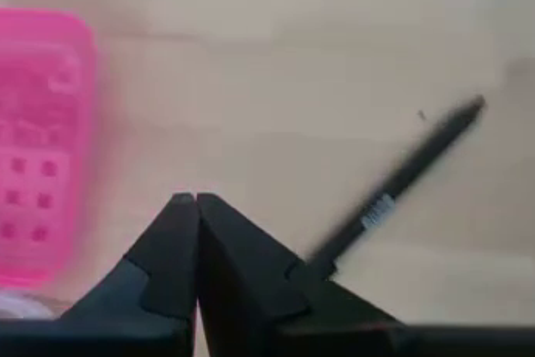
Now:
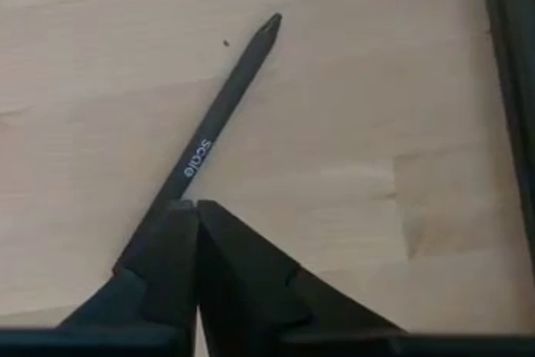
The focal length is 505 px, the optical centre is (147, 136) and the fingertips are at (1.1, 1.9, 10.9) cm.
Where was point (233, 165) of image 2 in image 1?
[407, 227]
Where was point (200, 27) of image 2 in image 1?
[399, 95]
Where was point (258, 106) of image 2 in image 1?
[441, 180]
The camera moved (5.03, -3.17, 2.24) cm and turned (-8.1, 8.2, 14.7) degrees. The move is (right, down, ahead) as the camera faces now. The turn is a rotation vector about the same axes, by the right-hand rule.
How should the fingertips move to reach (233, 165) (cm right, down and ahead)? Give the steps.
In image 1: (407, 227)
Lens distortion: small
Without the rotation = (407, 227) rotated by (8.1, -8.2, -14.7) degrees = (325, 97)
Shift in x = 325 - 233 = 92 px
Pixels from centre = 325 - 147 = 178 px
Depth = (focal length · move right - pixels from centre · move ahead) / shift = (505 · 5.03 - 178 · 2.24) / 92 = (2540.15 - 398.72) / 92 = 2141.43 / 92 = 23.3 cm
Right of the camera = (x - centre x) · depth / focal length = (233 - 147) · 23.3 / 505 = 4.0 cm
Down from the camera = (y - centre y) · depth / focal length = (165 - 136) · 23.3 / 505 = 1.3 cm
From the fingertips = (right, down, depth) - fingertips = (4.0, 1.3, 23.3) - (1.1, 1.9, 10.9) = (2.9, -0.6, 12.4) cm
Between the fingers? no
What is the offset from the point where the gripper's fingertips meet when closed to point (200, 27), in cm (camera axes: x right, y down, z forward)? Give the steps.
In image 1: (399, 95)
Lens distortion: small
Without the rotation = (399, 95) rotated by (8.1, -8.2, -14.7) degrees = (294, -26)
Shift in x = 294 - 200 = 94 px
Pixels from centre = 294 - 147 = 147 px
Depth = (focal length · move right - pixels from centre · move ahead) / shift = (505 · 5.03 - 147 · 2.24) / 94 = (2540.15 - 329.28) / 94 = 2210.87 / 94 = 23.5 cm
Right of the camera = (x - centre x) · depth / focal length = (200 - 147) · 23.5 / 505 = 2.5 cm
Down from the camera = (y - centre y) · depth / focal length = (27 - 136) · 23.5 / 505 = -5.1 cm
From the fingertips = (right, down, depth) - fingertips = (2.5, -5.1, 23.5) - (1.1, 1.9, 10.9) = (1.4, -7.0, 12.6) cm
Between the fingers? no
